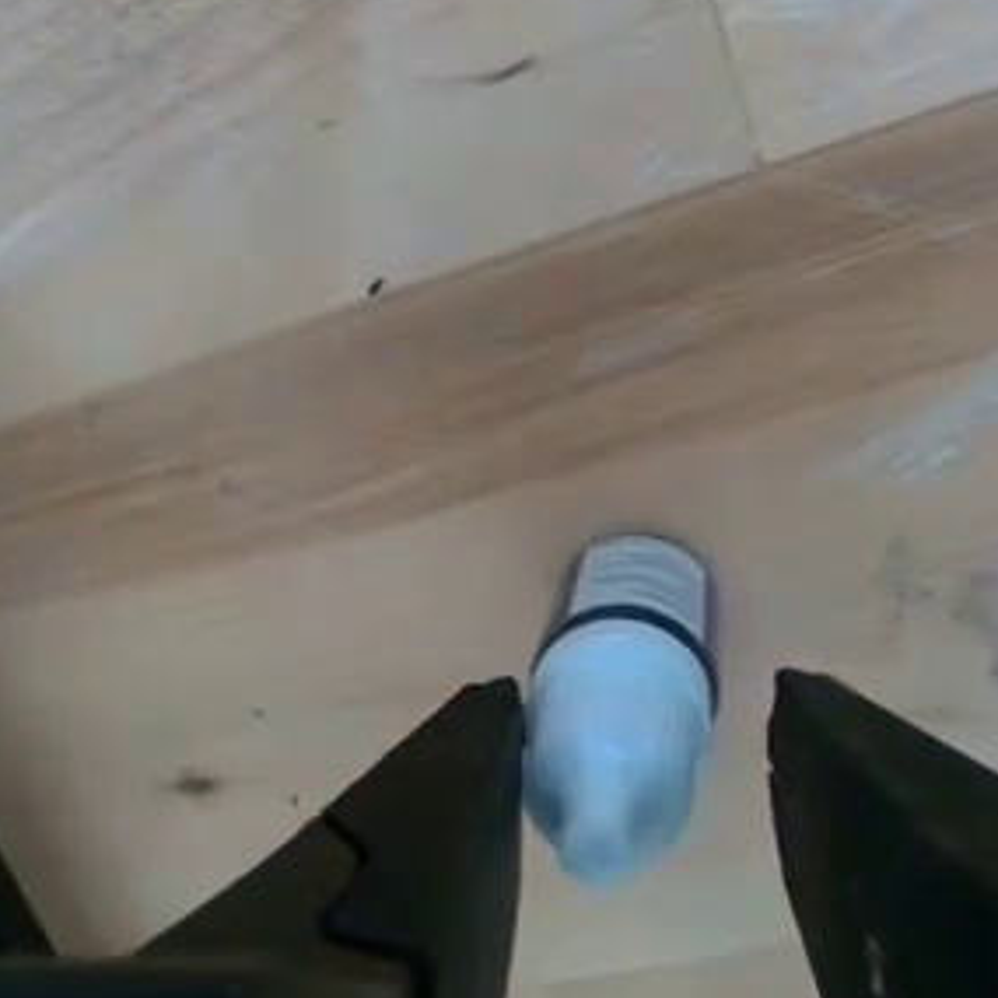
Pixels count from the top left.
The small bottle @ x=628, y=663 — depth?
approximately 0.101m
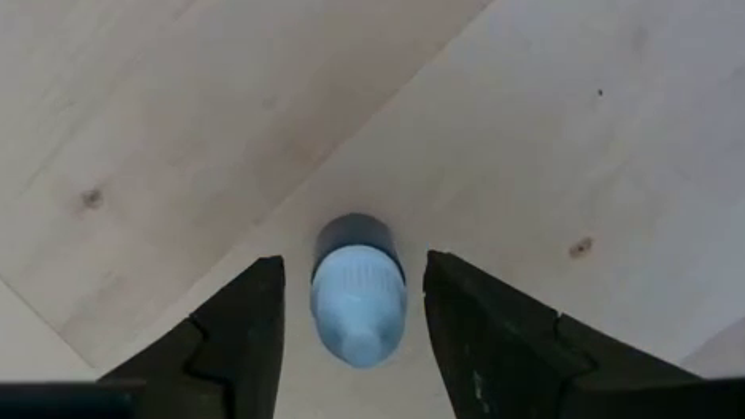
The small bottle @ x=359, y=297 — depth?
approximately 0.094m
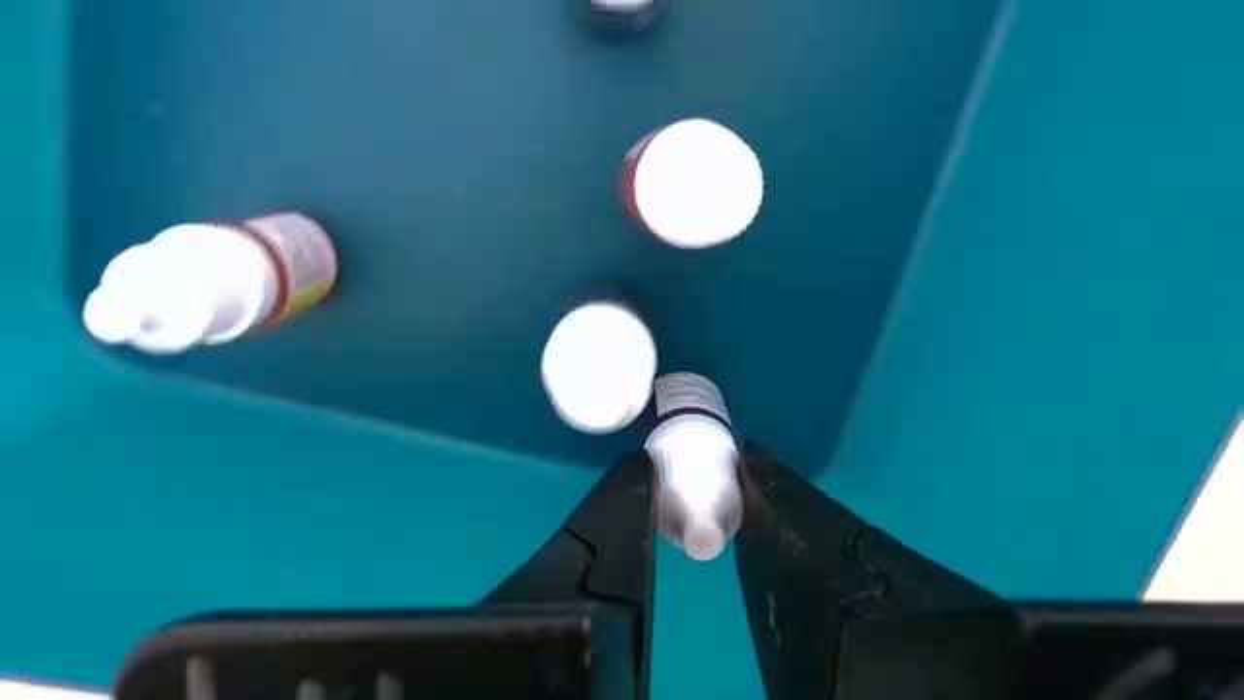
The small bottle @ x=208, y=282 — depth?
approximately 0.090m
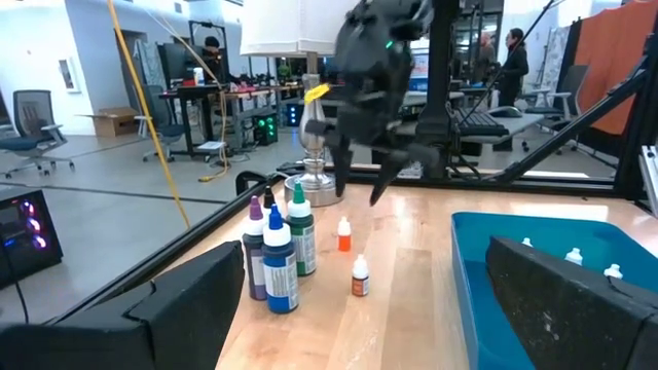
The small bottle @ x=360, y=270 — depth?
approximately 0.383m
